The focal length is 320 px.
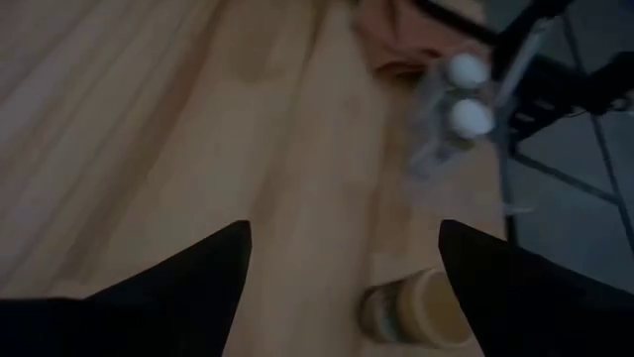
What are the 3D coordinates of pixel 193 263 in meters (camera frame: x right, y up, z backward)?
(-0.029, -0.019, -0.073)

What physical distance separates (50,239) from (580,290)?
13.76 inches

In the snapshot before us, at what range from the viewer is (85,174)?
0.300 m

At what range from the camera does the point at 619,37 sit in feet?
9.714

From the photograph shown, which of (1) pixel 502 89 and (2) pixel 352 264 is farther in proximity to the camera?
(1) pixel 502 89

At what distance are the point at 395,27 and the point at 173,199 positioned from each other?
42.9 centimetres

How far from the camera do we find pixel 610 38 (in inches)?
113.91

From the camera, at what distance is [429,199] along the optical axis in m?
0.421

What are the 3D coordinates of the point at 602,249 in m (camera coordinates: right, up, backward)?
(1.665, -0.399, -1.863)

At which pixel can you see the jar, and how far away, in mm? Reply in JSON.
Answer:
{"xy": [416, 312], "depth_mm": 232}

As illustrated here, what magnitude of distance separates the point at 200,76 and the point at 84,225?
206 mm

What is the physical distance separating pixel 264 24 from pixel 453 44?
0.318 meters

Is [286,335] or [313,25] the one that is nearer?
[286,335]

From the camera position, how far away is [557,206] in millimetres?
1898

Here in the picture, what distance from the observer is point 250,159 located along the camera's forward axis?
1.187 feet

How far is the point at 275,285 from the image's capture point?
313mm

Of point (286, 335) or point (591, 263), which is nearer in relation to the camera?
point (286, 335)

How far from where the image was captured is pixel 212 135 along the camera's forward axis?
0.359 metres
